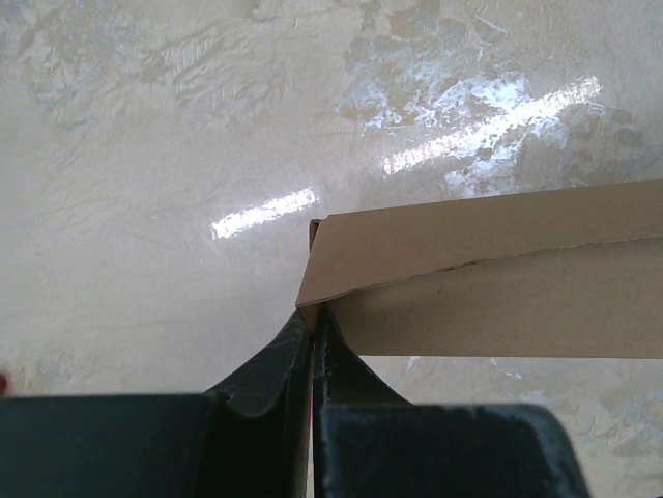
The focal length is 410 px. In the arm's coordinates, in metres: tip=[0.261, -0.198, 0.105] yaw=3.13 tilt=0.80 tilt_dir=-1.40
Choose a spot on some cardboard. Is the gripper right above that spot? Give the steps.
Cardboard: pixel (540, 274)
Where the gripper would land: (351, 284)
Gap right in the image ≈ 0.078 m
Gap up in the image ≈ 0.018 m
Image right, in the arm's axes = (cos(yaw), sin(yaw)) = (cos(3.13), sin(3.13)) = (-1.000, 0.012)
Image up, in the arm's axes = (-sin(yaw), cos(yaw)) = (-0.012, -1.000)
Move = gap right × image right + gap up × image up = 0.078 × (-1.000, 0.012) + 0.018 × (-0.012, -1.000) = (-0.078, -0.017) m
Goal = tip + move = (0.261, -0.198) + (-0.078, -0.017) = (0.183, -0.215) m
Length of the move = √((-0.078)² + (-0.017)²) = 0.080 m
Lined up (within 0.02 m)? 0.080 ≥ 0.02, so no
